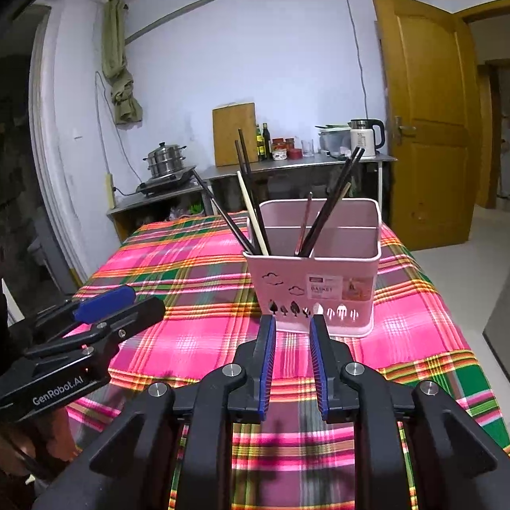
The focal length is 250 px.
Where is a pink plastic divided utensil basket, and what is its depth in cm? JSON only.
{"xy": [332, 283], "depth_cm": 25.0}
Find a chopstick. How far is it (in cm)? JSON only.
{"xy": [249, 248], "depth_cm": 27.4}
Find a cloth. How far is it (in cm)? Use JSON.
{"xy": [295, 461], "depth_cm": 16.1}
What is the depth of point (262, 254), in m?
0.285
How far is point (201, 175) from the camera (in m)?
1.384
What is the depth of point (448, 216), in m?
1.562
